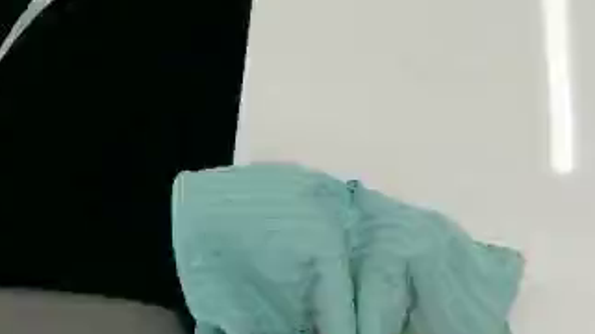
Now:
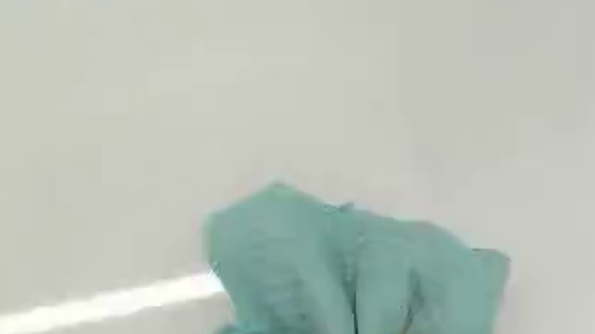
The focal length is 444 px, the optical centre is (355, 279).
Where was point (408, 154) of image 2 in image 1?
out of view
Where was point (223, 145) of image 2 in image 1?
out of view
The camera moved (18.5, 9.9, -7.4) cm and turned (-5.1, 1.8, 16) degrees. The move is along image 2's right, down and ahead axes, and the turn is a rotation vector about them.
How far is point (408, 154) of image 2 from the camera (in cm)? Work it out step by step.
Match in image 1: out of view, so can't triangulate
Depth ~ 28.7 cm
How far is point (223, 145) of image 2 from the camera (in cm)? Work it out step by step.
Match in image 1: out of view, so can't triangulate
Depth ~ 28.9 cm
